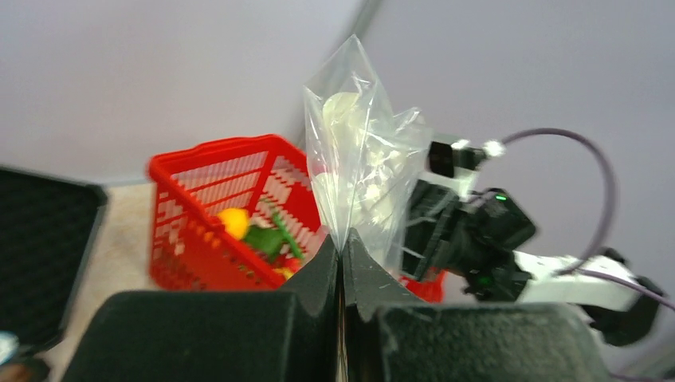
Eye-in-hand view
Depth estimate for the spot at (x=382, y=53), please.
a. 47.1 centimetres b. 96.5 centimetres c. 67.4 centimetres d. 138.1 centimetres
b

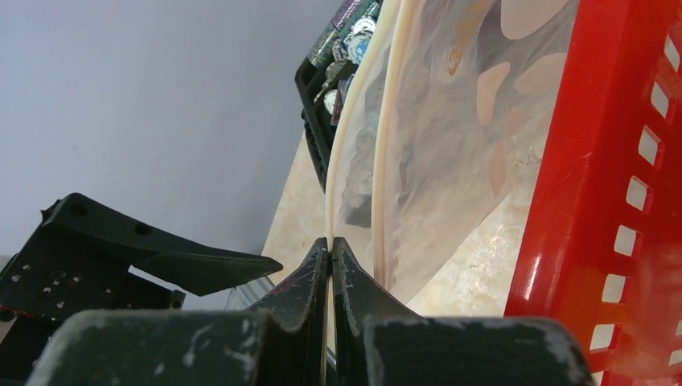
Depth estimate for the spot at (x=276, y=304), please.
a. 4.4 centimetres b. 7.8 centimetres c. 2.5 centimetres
b

